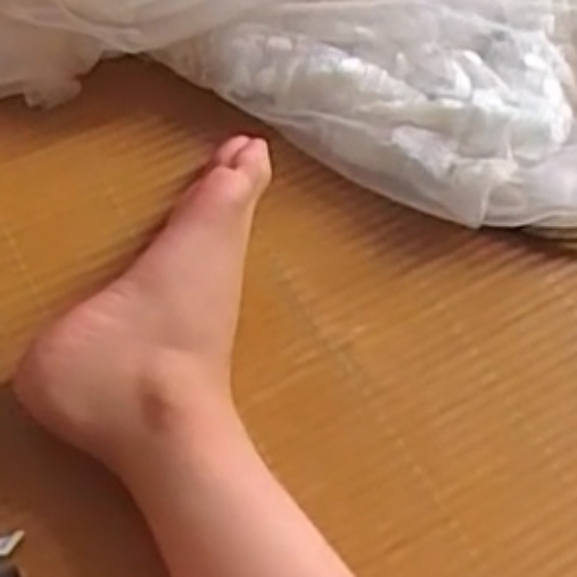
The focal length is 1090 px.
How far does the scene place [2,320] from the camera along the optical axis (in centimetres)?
54.7

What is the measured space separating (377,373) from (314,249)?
0.249 ft

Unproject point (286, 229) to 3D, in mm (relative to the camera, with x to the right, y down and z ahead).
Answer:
(-1, -32, 589)

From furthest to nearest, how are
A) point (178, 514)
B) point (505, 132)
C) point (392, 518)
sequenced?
point (505, 132)
point (392, 518)
point (178, 514)

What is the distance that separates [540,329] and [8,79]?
0.32 meters

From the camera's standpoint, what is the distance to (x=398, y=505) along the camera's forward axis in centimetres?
52.5

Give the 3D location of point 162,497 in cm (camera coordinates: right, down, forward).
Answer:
(-5.4, 8.8, 47.7)

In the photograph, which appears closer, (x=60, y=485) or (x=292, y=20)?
(x=60, y=485)

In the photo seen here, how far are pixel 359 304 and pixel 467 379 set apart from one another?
0.07 metres

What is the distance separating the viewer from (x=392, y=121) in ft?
1.95

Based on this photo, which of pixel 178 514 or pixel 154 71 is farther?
pixel 154 71

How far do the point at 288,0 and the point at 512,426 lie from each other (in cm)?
25.5

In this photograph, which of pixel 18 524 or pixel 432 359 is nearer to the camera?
pixel 18 524

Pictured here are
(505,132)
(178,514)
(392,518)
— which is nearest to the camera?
(178,514)

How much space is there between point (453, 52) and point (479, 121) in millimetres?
59

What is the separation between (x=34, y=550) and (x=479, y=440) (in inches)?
8.46

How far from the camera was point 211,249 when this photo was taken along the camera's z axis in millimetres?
516

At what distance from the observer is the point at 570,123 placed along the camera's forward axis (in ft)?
2.00

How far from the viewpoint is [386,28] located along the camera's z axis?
61.5 centimetres

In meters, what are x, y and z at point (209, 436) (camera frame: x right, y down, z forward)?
(-0.034, 0.062, 0.474)

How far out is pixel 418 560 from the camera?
0.51 metres

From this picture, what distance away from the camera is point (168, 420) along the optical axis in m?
0.47

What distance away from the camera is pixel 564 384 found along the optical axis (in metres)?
0.56
